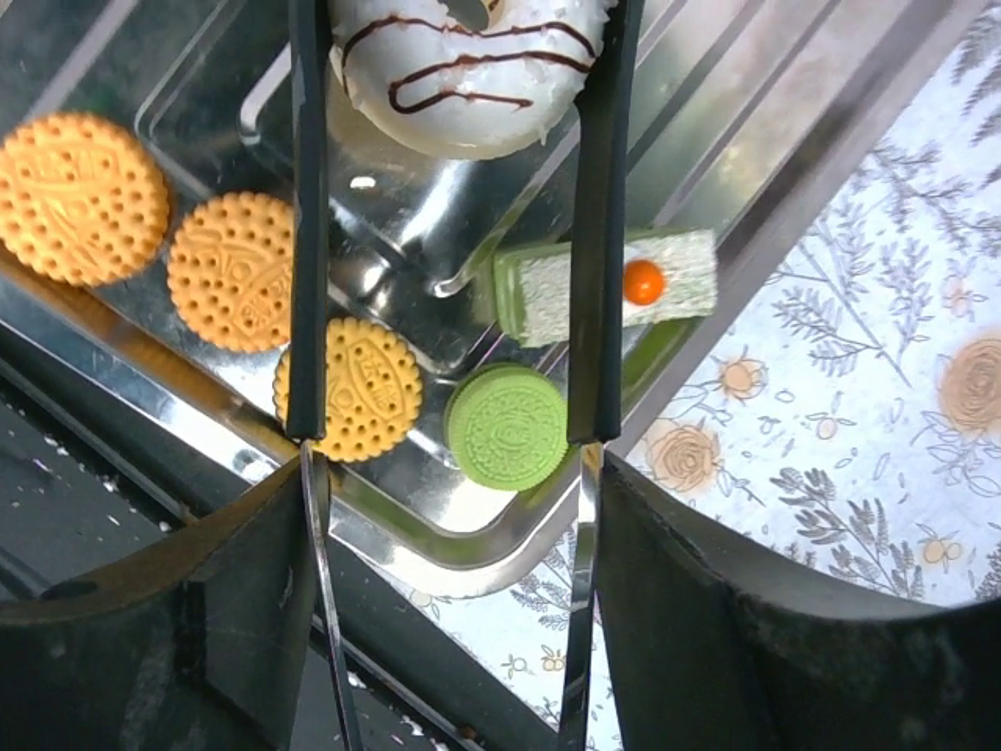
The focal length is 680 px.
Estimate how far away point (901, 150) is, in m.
0.26
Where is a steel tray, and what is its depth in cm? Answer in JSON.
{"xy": [778, 82], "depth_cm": 24.1}
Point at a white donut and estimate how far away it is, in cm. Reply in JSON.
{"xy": [465, 93], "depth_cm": 12.2}
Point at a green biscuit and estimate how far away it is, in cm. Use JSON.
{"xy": [505, 413], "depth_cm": 23.8}
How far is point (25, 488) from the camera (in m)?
0.22
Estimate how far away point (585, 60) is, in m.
0.13
